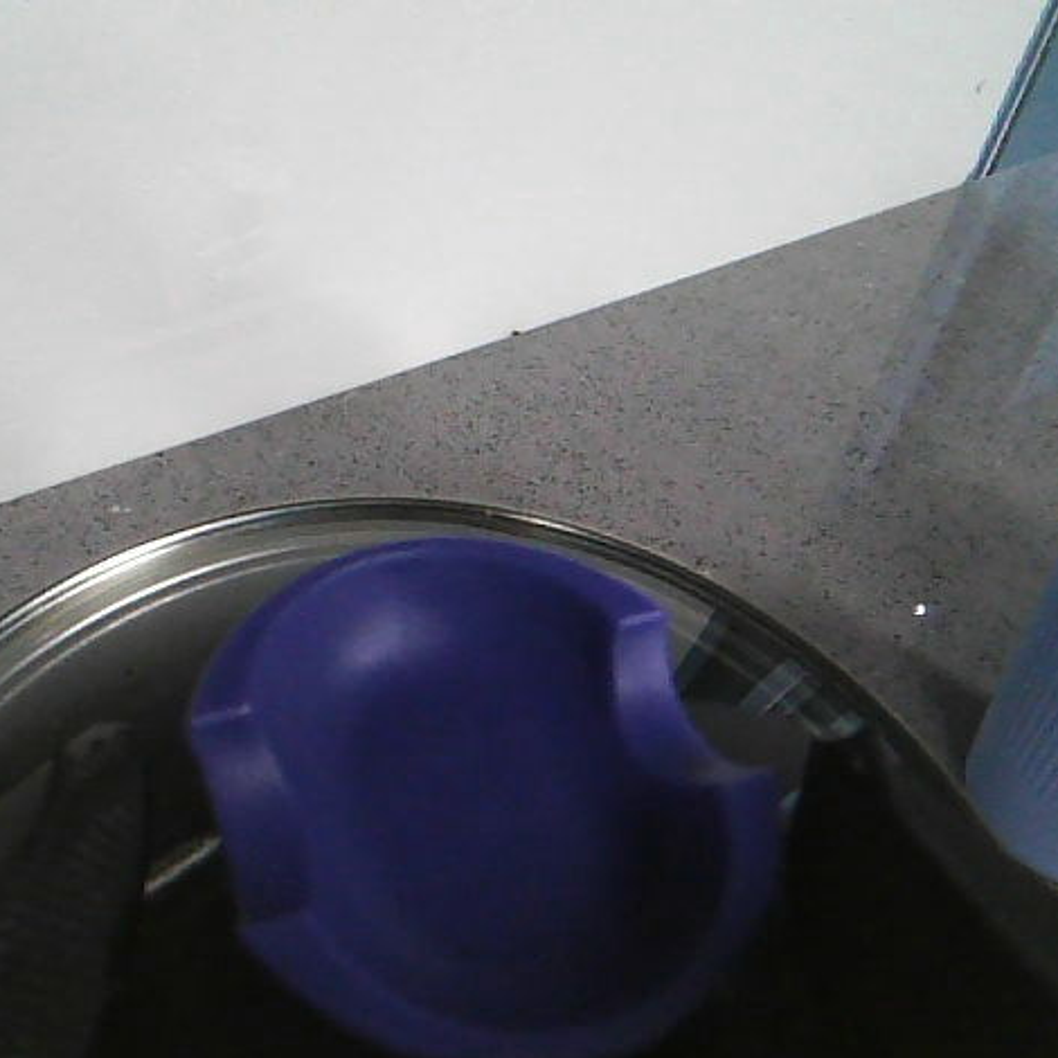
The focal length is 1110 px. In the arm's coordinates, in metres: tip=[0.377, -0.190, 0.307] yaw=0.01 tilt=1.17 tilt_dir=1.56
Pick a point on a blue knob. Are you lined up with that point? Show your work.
Blue knob: at (480, 811)
Where the gripper would land if it went straight down: (473, 830)
Offset right in the picture: about 0.000 m
Offset up in the picture: about 0.002 m
Picture right, in the arm's axes = (cos(yaw), sin(yaw)) = (cos(0.01), sin(0.01)) = (1.000, 0.010)
Picture up, in the arm's axes = (-sin(yaw), cos(yaw)) = (-0.010, 1.000)
Move = offset right * picture right + offset up * picture up = 0.000 * (1.000, 0.010) + 0.002 * (-0.010, 1.000) = (0.000, 0.002) m
Target = tip + move = (0.377, -0.190) + (0.000, 0.002) = (0.377, -0.188) m
Length of the move = sqrt(0.000^2 + 0.002^2) = 0.002 m
Lined up (within 0.02 m)? 0.002 < 0.02, so yes
